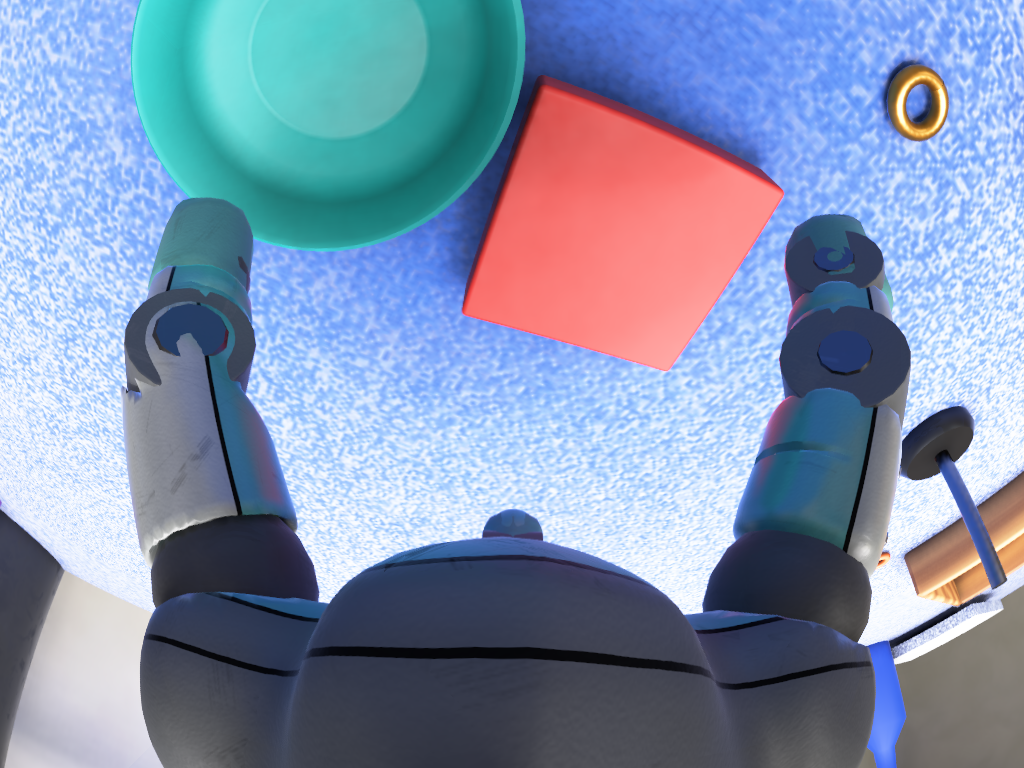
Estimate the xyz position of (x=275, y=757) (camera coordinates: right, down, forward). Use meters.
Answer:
(-0.021, 0.034, 0.032)

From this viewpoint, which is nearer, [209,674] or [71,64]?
[209,674]

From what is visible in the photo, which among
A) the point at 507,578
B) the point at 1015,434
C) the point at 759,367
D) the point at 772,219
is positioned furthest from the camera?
the point at 1015,434

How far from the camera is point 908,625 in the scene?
0.669 meters

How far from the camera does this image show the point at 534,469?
0.926 feet

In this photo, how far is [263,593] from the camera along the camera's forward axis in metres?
0.052

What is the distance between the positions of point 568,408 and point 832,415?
0.186 meters

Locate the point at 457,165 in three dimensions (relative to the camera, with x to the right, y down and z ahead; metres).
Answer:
(-0.016, -0.063, 0.132)

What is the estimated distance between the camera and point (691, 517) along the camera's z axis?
0.321m

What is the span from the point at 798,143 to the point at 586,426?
0.553ft

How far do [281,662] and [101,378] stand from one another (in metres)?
0.312

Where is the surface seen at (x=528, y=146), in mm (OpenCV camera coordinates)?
(5, -70, 135)

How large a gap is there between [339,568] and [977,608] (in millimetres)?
1097

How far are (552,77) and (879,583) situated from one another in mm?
643

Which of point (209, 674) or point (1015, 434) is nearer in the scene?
point (209, 674)

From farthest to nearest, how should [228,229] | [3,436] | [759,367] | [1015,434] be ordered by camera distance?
[3,436], [1015,434], [759,367], [228,229]

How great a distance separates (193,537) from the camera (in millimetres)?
52

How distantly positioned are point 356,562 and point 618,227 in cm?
35.1

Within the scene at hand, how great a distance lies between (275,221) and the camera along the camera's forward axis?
0.471 ft

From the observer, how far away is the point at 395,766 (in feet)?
0.077

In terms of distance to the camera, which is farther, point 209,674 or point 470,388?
point 470,388

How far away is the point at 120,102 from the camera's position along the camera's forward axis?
13.1 cm

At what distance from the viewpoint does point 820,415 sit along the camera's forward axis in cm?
6.2
